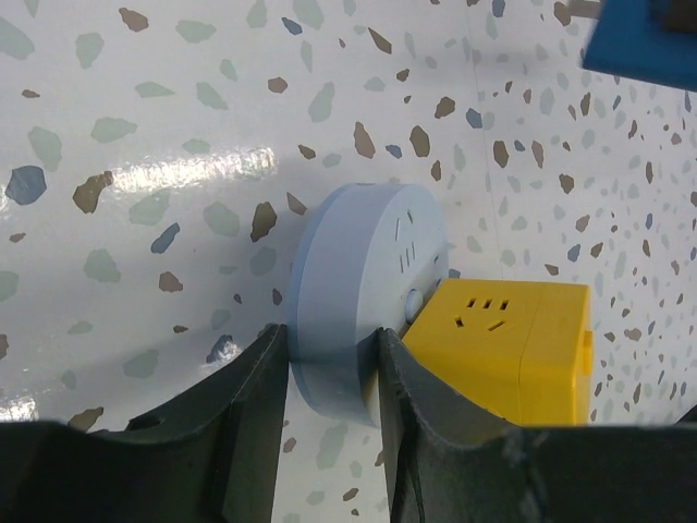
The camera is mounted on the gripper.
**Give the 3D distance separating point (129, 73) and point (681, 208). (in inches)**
Roughly 19.7 in in a straight line.

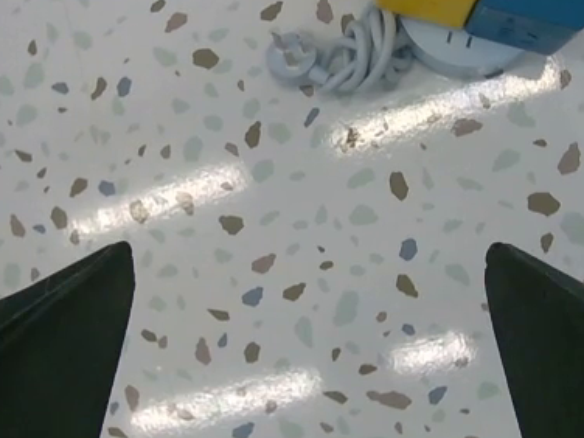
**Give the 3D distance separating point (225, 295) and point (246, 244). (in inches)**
Roughly 1.7 in in a straight line.

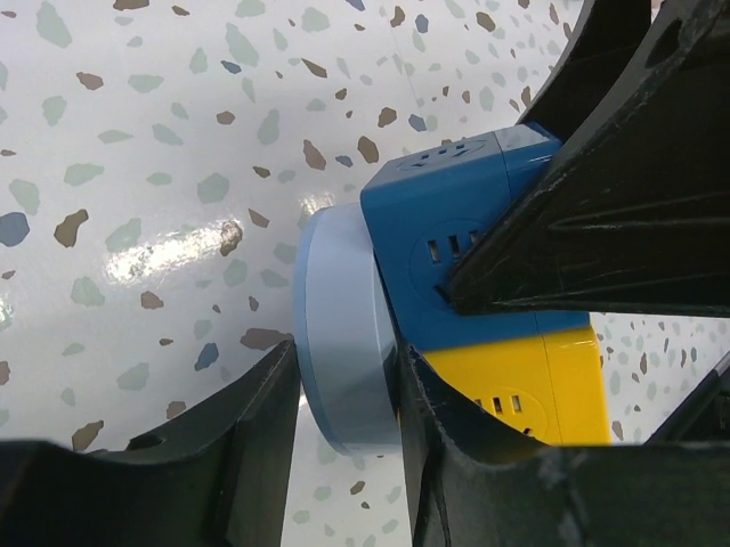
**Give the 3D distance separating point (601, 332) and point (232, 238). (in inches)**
Roughly 13.0 in in a straight line.

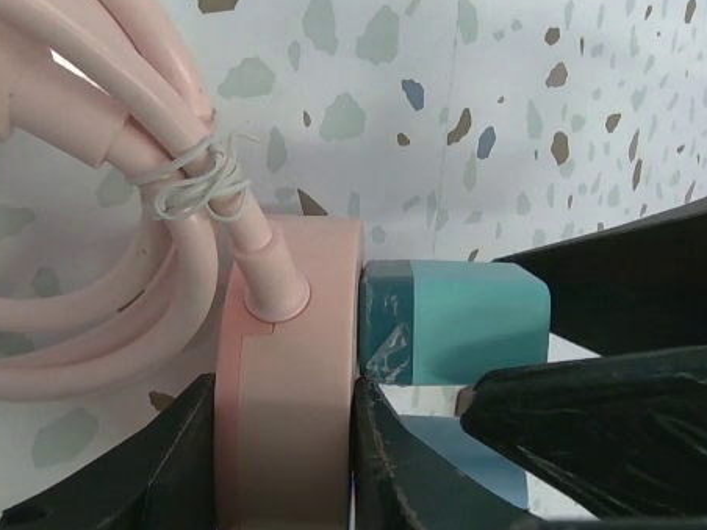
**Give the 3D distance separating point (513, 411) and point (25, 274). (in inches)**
Roughly 4.7 in in a straight line.

